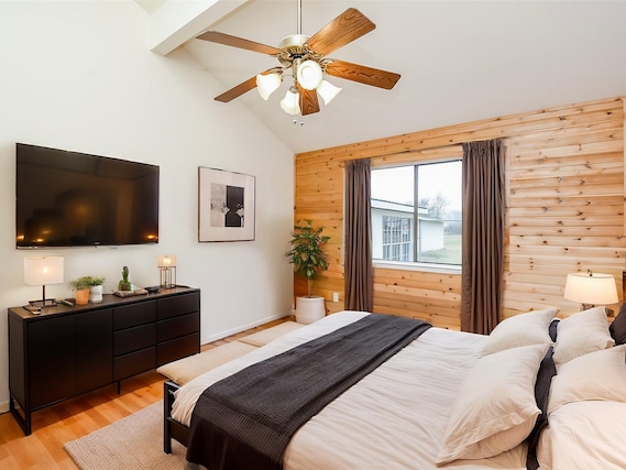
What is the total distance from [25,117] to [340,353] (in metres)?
3.04

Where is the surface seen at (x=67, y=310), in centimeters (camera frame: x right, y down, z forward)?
(-183, 57, 247)

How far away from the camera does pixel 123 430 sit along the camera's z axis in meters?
2.32

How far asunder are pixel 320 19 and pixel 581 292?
3.17 metres

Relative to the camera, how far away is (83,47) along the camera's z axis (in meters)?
2.96

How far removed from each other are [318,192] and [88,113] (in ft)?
10.1

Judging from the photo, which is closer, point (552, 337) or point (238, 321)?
point (552, 337)

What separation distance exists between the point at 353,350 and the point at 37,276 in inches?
92.1

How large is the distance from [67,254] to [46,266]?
1.51 ft

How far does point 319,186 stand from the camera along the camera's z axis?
5166mm

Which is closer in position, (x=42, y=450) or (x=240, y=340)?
(x=42, y=450)

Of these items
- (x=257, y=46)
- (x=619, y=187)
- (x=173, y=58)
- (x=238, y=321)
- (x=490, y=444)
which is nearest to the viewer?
(x=490, y=444)

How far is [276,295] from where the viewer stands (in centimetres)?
515

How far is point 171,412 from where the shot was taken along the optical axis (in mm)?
1958

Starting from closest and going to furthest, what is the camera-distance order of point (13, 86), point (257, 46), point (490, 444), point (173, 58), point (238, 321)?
point (490, 444), point (257, 46), point (13, 86), point (173, 58), point (238, 321)

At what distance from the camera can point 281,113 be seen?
4.51 m

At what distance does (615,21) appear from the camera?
96.9 inches

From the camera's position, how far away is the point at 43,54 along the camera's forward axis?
272 cm

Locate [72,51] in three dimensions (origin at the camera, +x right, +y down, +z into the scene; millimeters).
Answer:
(-2107, -1606, 2892)

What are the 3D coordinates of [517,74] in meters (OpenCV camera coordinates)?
(1.88, -1.48, 3.10)

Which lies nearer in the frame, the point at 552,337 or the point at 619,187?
the point at 552,337

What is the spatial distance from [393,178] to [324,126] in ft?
4.02

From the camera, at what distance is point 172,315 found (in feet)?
10.4
